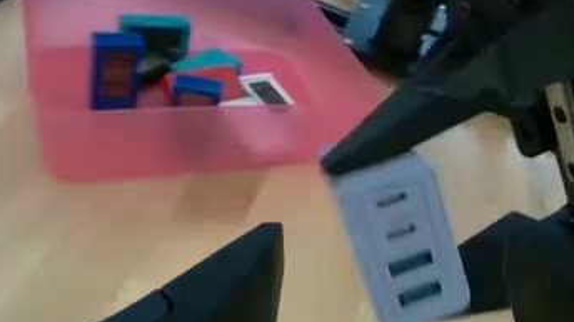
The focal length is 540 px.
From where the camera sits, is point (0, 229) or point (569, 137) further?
point (0, 229)

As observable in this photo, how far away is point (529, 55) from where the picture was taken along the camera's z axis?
0.14 meters

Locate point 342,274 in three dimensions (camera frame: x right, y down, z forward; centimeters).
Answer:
(4.0, 7.9, 37.5)

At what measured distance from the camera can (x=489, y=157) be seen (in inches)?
20.90

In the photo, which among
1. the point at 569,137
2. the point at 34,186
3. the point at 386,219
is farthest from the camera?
the point at 34,186

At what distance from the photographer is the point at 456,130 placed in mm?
549

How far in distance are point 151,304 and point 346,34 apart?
0.55m

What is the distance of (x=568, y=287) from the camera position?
7.6cm

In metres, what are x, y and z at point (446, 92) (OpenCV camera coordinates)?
(0.044, -0.019, 0.145)

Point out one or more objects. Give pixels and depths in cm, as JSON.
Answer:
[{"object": "block", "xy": [397, 246], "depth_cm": 14.3}]

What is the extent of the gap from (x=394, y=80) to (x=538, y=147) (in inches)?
15.87

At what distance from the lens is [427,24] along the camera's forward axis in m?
0.57

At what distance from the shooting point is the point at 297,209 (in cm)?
41.2

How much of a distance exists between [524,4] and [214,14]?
417 millimetres

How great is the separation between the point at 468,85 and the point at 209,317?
10.5 centimetres

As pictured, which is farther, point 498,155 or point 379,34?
point 379,34

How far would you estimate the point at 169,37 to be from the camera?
494mm

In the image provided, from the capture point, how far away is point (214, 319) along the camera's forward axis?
0.227ft
